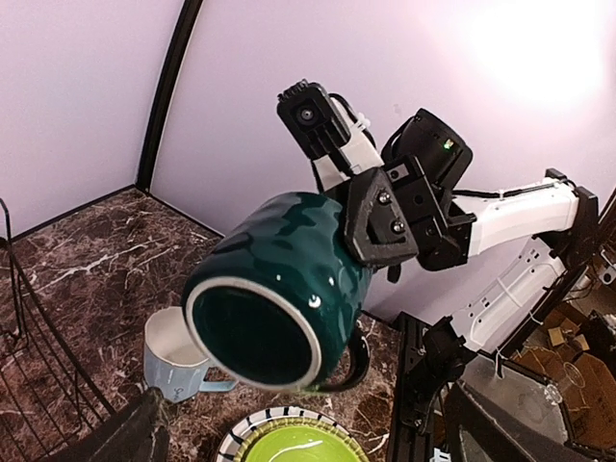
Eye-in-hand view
To avoid the dark green mug, does the gripper need to move down or up in the image? down
Getting the cup to the dark green mug means moving it which way on screen, right or left? right
which direction in depth does the dark green mug travel to get to the lime-green plate at [292, 438]: farther from the camera or closer to it? farther
Say whether the cup appears up or down from the lime-green plate at [292, 438] in the image. up
which direction should the gripper slide sideways so it gets farther from the lime-green plate at [292, 438]? right
Which is true of the cup compared with the dark green mug: it is farther from the camera, or it is closer to the camera? farther
